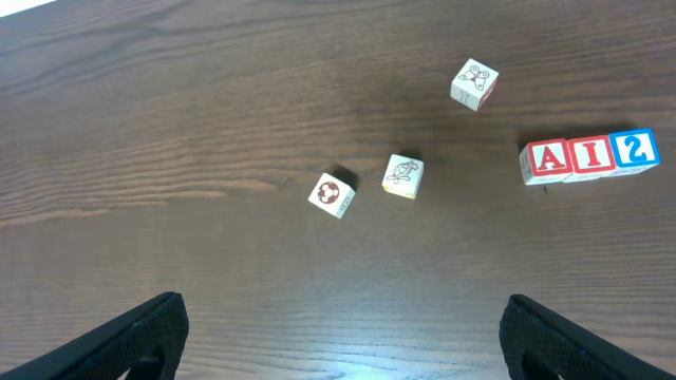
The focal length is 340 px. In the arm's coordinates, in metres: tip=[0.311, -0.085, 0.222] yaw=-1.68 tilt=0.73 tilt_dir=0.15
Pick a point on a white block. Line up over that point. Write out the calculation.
White block: pixel (402, 178)
Going straight down, the gripper lands at: (394, 287)
Offset right in the image: about 0.012 m
Offset up in the image: about 0.094 m
Image right, in the arm's axes = (cos(yaw), sin(yaw)) = (cos(-1.68), sin(-1.68)) = (-0.109, -0.994)
Image up, in the arm's axes = (-sin(yaw), cos(yaw)) = (0.994, -0.109)
Move = offset right * image right + offset up * image up = 0.012 * (-0.109, -0.994) + 0.094 * (0.994, -0.109) = (0.092, -0.022) m
New position = tip + move = (0.311, -0.085) + (0.092, -0.022) = (0.403, -0.107) m
Length of the move = sqrt(0.092^2 + (-0.022)^2) = 0.095 m
Lined up already (within 0.02 m)? 0.095 >= 0.02, so no
